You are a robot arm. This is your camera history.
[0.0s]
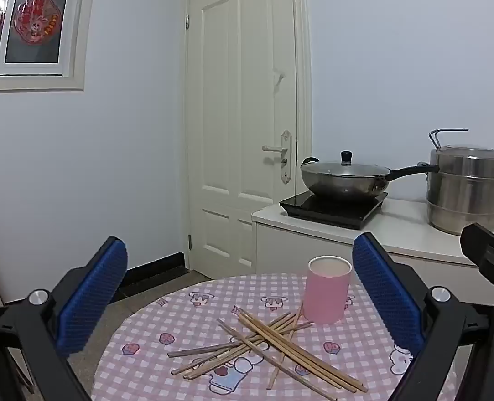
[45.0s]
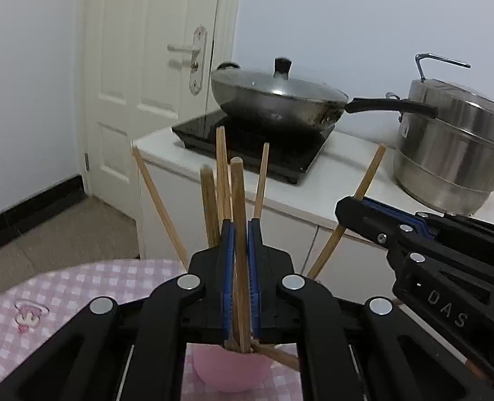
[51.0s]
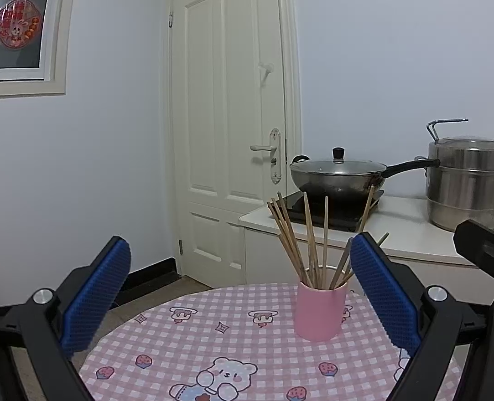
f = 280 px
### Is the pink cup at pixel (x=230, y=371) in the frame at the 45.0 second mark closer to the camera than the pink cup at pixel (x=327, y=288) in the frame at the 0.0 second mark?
Yes.

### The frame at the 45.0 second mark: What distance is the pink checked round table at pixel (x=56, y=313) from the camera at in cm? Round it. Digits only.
27

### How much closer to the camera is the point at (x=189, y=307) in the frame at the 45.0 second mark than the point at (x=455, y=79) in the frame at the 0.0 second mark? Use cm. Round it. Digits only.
69

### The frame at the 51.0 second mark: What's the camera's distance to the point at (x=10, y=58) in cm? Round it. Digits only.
97

